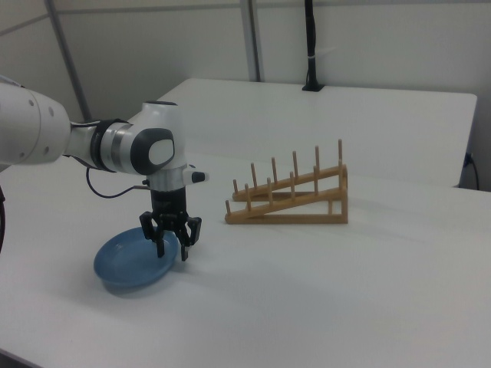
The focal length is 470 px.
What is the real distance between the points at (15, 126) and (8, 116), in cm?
1.6
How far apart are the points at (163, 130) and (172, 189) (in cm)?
14.1
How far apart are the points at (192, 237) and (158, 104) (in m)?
0.294
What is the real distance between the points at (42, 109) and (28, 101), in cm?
2.2
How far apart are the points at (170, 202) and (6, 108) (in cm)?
42.9
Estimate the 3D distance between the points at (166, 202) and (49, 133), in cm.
35.7
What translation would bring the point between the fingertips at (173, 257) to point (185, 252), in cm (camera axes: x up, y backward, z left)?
1.6, 2.3, -2.9
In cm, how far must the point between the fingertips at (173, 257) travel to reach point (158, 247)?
4.3
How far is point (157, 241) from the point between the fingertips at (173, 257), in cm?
5.4
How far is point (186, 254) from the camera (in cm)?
103.6
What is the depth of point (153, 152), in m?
0.861
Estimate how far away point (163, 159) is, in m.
0.886
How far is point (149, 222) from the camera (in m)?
1.040
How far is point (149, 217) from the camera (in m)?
1.035
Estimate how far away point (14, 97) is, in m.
0.609
